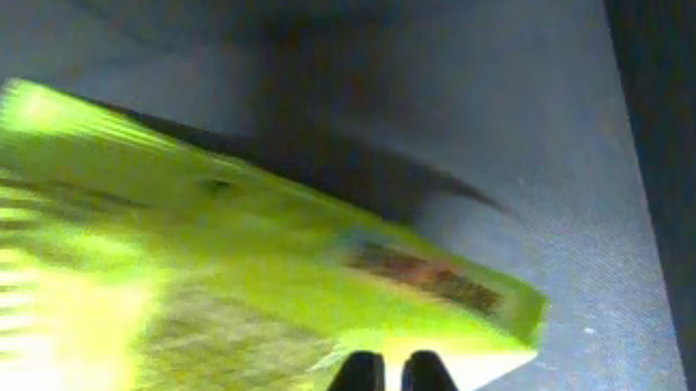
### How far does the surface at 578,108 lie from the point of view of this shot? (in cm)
I'd estimate 17.6 cm.

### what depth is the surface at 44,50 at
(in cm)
About 16.5 cm from the camera.

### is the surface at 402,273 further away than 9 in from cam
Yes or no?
no

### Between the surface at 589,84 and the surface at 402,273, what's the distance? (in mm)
approx 69 mm

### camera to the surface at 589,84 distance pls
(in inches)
6.9 in from the camera.

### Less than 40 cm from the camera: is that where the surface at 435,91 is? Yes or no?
yes

